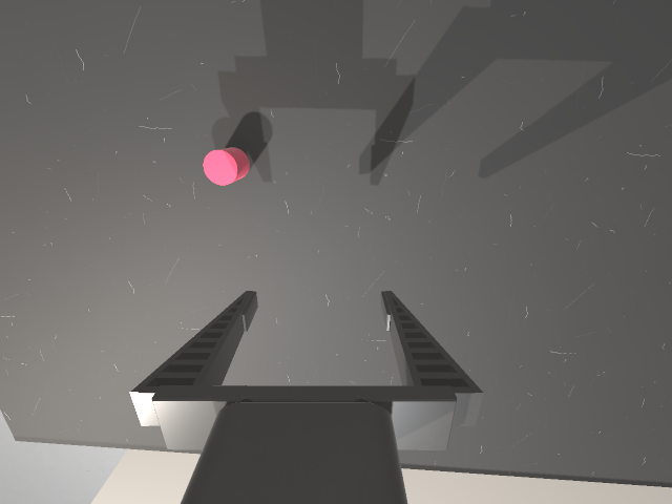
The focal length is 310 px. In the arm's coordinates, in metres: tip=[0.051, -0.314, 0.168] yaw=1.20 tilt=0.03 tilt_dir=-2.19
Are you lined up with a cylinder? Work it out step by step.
Cylinder: pixel (226, 165)
Spot straight below the gripper: (327, 248)
Offset right in the image ≈ -0.060 m
Offset up in the image ≈ 0.064 m
Image right, in the arm's axes = (cos(yaw), sin(yaw)) = (cos(1.20), sin(1.20)) = (0.362, 0.932)
Image up, in the arm's axes = (-sin(yaw), cos(yaw)) = (-0.932, 0.362)
Move = offset right × image right + offset up × image up = -0.060 × (0.362, 0.932) + 0.064 × (-0.932, 0.362) = (-0.081, -0.033) m
Goal = tip + move = (0.051, -0.314) + (-0.081, -0.033) = (-0.030, -0.347) m
Distance to move = √((-0.081)² + (-0.033)²) = 0.087 m
Lined up (within 0.02 m)? 0.087 ≥ 0.02, so no
